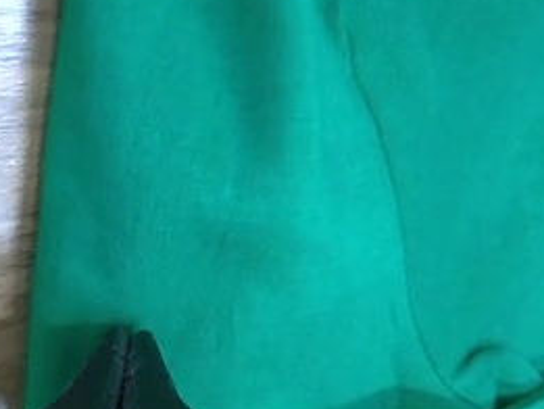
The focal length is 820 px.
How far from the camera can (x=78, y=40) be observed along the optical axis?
0.448 feet

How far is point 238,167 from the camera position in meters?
0.159

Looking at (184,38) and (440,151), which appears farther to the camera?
(440,151)

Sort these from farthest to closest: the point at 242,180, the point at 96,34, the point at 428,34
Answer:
the point at 428,34 > the point at 242,180 > the point at 96,34

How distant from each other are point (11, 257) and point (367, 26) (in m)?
0.092

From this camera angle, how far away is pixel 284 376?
0.583 feet

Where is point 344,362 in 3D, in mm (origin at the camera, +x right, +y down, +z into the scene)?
(16, 36, 190)

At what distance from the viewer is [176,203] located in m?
0.151

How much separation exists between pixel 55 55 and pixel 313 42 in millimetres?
52

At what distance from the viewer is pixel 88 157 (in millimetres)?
140

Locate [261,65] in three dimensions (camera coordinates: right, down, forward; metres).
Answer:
(-0.002, -0.026, 0.156)

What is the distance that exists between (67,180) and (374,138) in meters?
0.075

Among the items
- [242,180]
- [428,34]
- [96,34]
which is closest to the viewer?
[96,34]

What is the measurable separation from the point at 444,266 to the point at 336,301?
4.4 centimetres

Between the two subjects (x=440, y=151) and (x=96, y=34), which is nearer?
(x=96, y=34)

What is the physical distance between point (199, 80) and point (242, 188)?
0.075 feet

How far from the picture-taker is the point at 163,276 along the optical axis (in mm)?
152

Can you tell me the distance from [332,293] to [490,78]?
0.072 metres

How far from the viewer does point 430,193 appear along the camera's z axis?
0.206 metres

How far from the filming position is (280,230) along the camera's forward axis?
0.544 ft

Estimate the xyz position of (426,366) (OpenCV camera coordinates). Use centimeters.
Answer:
(3.8, 4.1, 21.2)

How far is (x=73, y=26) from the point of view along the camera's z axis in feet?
0.446
